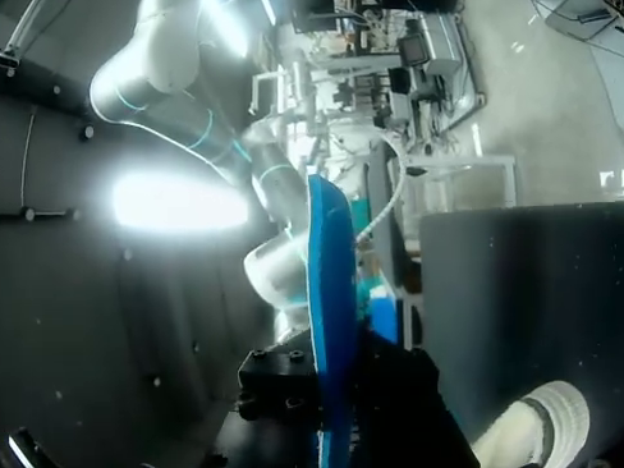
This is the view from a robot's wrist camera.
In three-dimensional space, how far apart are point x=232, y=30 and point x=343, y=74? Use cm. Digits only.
343.4
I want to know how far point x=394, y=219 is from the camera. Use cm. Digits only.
119.5
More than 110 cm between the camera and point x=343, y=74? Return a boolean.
true
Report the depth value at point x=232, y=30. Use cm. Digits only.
360.4
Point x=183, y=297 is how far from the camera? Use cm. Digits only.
333.7
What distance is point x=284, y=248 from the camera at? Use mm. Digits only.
404
